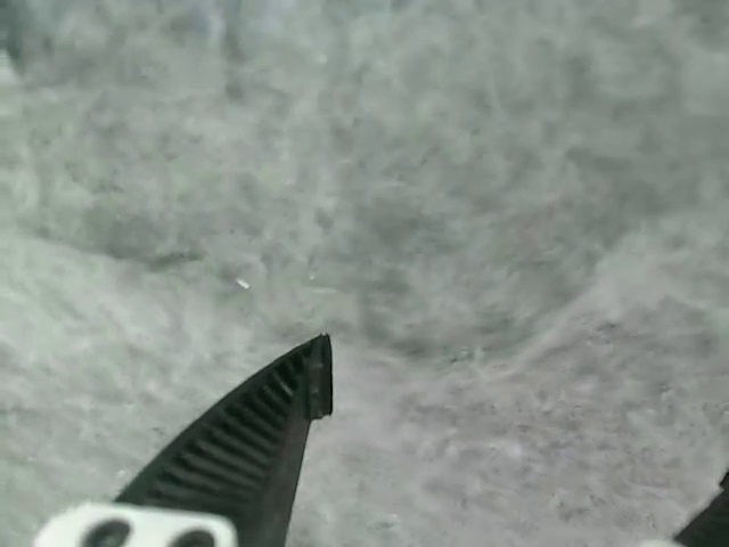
**Question:** I'm trying to figure out how much farther back the spot at pixel (101, 475) is than the spot at pixel (255, 157). Any idea?
**Answer:** approx. 5.6 centimeters

**Question:** I'm trying to figure out how much farther back the spot at pixel (363, 373) is than the mat seen at (456, 171). Any idea?
**Answer:** approx. 3.1 centimeters

**Question:** depth from camera for the spot at pixel (179, 347)
**Answer:** approx. 16.3 centimeters

**Question:** Depth reading at the spot at pixel (687, 424)?
**Answer:** approx. 16.7 centimeters

**Question:** Between the spot at pixel (687, 424) and the spot at pixel (363, 373), how far is it?
**Answer:** approx. 10.6 centimeters

